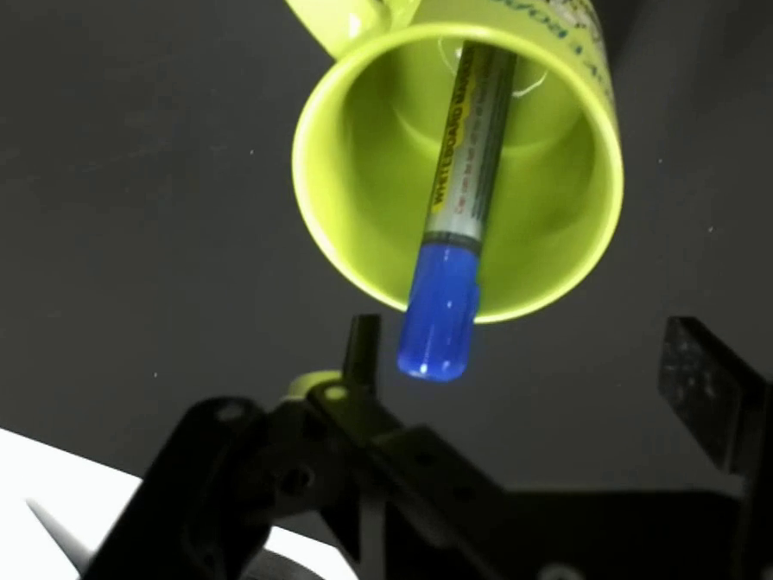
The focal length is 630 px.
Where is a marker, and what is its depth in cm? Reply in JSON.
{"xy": [449, 217], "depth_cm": 18.3}
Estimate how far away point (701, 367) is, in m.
0.145
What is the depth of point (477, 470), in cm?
9.0
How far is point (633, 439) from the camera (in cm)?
35.4
